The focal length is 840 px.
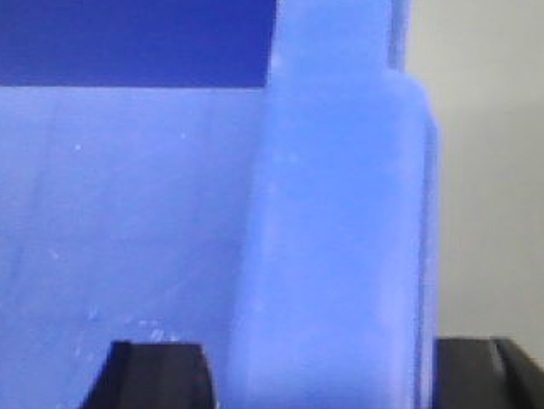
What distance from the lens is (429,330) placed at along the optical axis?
0.348 feet

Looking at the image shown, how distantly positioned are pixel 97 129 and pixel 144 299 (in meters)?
0.081

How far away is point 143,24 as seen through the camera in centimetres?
25.4

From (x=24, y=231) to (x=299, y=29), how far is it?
0.737 ft

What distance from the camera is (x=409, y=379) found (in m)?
0.099

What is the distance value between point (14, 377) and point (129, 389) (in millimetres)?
202

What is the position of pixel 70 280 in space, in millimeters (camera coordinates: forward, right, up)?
(295, -70, -26)

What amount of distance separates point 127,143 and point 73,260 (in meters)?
0.053

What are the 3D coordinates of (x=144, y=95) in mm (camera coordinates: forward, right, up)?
(327, -49, 43)

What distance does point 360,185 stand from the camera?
114 millimetres

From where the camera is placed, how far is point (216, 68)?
284mm

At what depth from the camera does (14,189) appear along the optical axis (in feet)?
1.029

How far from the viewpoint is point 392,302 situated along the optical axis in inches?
4.12

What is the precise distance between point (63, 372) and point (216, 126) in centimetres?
10.6

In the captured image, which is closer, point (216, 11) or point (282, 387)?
point (282, 387)

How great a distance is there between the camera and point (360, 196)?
0.373 ft

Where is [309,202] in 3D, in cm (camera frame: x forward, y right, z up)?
(11.4, 0.5, 0.0)

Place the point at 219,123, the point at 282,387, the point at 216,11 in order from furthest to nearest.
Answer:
the point at 219,123, the point at 216,11, the point at 282,387

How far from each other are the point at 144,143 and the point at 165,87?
2.4cm

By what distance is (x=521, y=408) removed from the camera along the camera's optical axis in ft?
0.322

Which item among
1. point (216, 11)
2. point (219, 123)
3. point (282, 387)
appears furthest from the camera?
point (219, 123)

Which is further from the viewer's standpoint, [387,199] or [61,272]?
[61,272]

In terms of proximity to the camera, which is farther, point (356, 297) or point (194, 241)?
point (194, 241)
